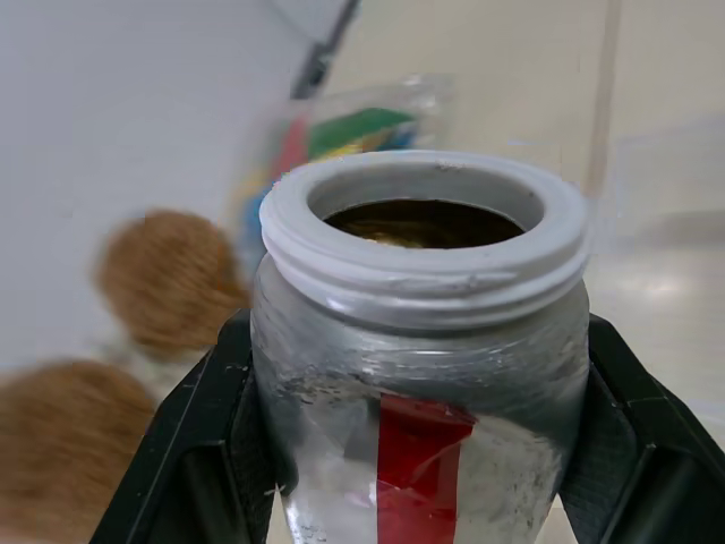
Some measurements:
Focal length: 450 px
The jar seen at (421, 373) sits 5.5 cm from the camera.
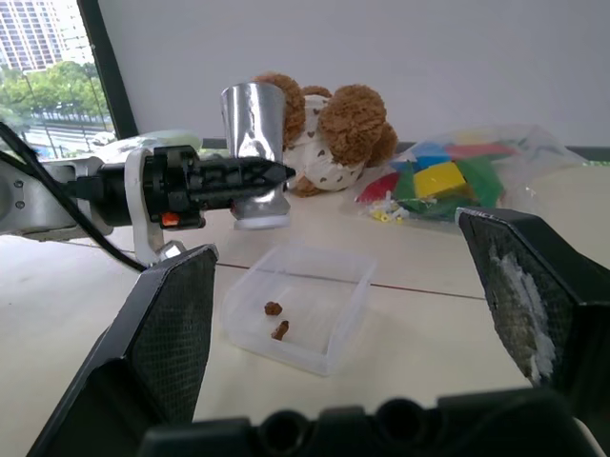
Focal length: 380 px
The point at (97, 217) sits 25.5 cm from the camera.
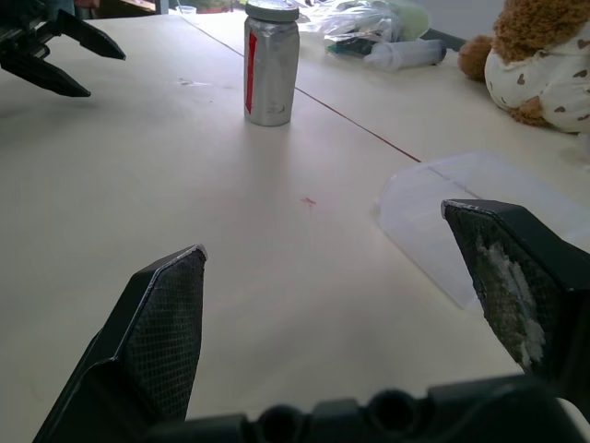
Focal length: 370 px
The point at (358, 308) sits 20.0 cm from the camera.
